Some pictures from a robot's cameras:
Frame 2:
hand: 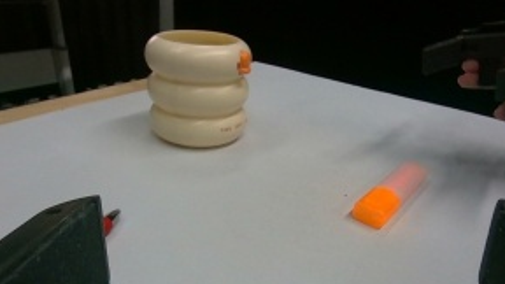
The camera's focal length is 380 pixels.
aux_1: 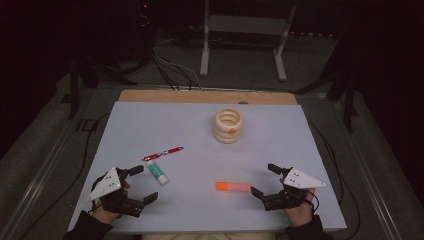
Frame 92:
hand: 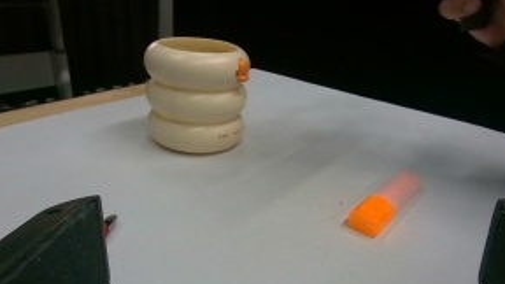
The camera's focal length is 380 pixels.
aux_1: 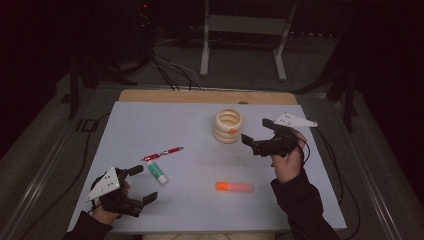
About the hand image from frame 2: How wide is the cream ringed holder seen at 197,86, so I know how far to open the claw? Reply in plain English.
Somewhere near 98 mm.
